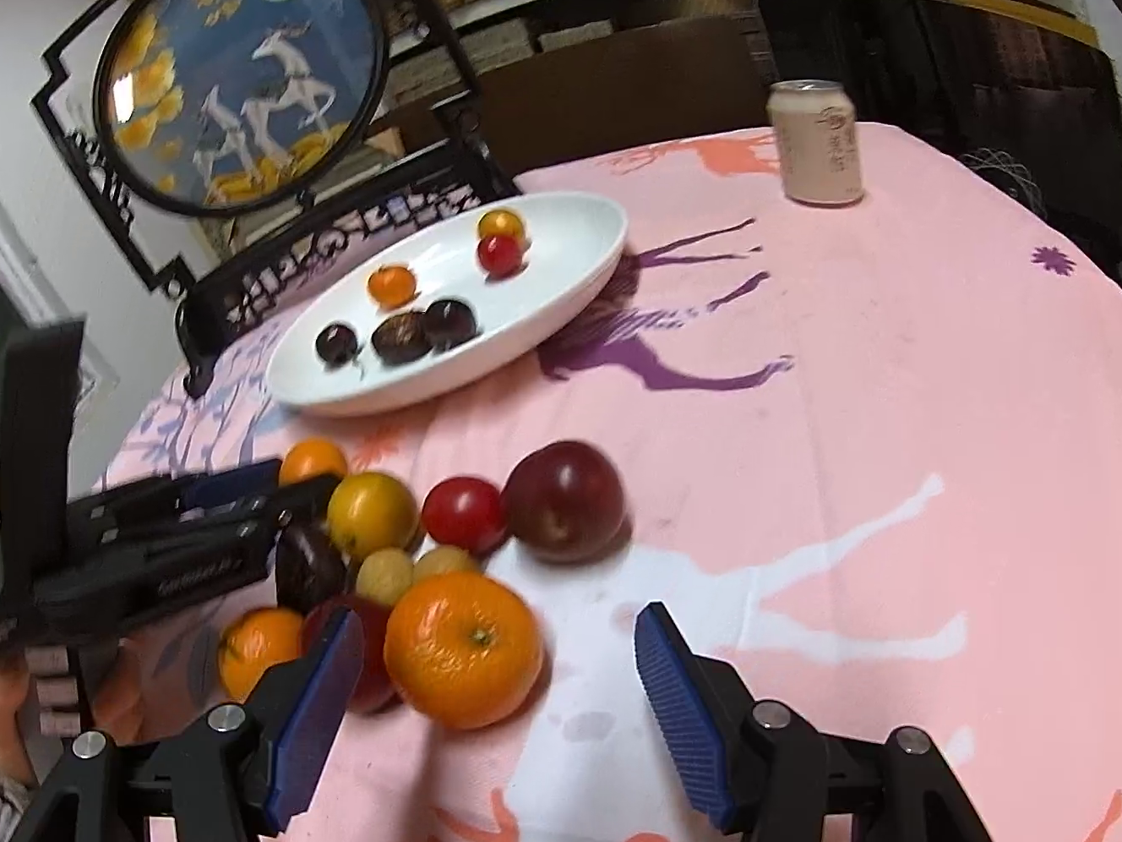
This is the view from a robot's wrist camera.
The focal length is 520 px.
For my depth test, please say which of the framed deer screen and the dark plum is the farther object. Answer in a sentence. Depth comparison of the framed deer screen and the dark plum: the farther is the framed deer screen.
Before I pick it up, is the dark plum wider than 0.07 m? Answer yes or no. No.
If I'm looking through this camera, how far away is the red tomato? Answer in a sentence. The z-distance from the camera to the red tomato is 0.181 m.
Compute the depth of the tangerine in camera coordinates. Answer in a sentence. In this image, the depth of the tangerine is roughly 0.132 m.
